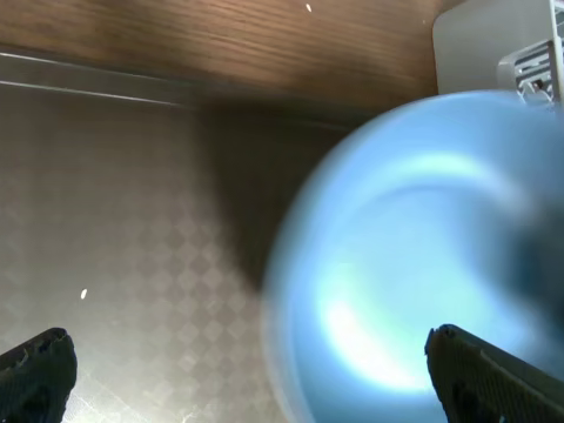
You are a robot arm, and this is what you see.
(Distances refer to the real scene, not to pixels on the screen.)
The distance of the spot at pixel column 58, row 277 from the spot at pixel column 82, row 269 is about 14 mm.
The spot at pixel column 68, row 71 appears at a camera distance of 220 mm.
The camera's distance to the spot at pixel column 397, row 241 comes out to 229 mm.
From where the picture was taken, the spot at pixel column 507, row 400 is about 72 mm away.
